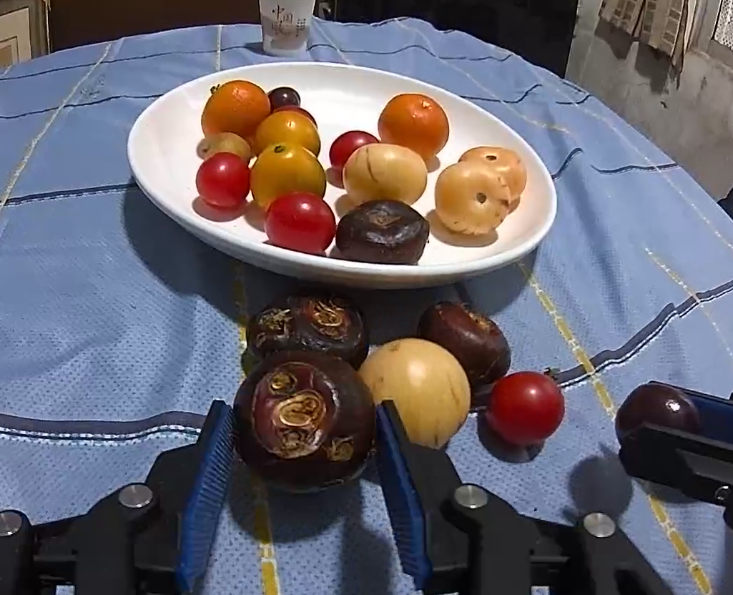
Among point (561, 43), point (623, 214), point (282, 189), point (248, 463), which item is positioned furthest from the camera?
point (561, 43)

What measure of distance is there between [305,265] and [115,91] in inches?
13.41

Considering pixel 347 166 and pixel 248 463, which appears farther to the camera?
pixel 347 166

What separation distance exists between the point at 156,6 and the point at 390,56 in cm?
92.1

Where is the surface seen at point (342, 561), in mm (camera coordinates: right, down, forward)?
(-5, 83, 120)

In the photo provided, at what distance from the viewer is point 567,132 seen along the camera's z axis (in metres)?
0.369

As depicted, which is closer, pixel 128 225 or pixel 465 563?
pixel 465 563

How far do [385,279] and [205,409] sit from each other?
81 mm

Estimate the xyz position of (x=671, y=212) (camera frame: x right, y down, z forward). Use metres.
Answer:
(0.299, -0.081, 0.346)

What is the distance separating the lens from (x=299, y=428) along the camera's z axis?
0.105 meters

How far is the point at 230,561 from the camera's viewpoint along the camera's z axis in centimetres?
11.3

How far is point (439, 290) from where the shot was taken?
0.214 metres

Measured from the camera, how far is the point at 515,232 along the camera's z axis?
0.231 m

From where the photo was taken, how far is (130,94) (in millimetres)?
340

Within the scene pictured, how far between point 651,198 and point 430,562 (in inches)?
16.52

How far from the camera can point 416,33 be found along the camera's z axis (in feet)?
1.965

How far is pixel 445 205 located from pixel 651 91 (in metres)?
1.624

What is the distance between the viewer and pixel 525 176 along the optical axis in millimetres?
251

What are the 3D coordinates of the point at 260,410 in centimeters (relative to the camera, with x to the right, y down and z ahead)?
(-2.7, 2.9, 10.8)

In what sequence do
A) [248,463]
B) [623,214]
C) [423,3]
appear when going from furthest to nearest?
[423,3] → [623,214] → [248,463]

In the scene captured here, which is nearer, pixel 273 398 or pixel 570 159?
pixel 273 398

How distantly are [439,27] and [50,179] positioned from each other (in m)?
1.378

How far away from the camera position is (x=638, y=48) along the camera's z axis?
48.14 inches
